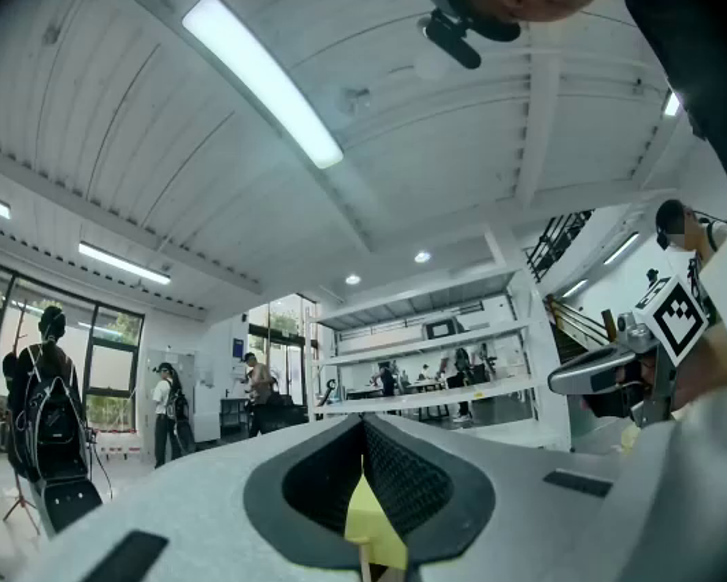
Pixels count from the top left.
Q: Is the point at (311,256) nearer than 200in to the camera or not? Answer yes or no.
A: yes
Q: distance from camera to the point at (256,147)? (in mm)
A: 1313mm
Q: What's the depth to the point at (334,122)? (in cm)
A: 127.6cm
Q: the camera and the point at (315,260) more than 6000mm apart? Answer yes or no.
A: no
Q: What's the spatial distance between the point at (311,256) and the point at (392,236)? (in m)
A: 1.081m
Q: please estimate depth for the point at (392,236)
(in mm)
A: 2481mm
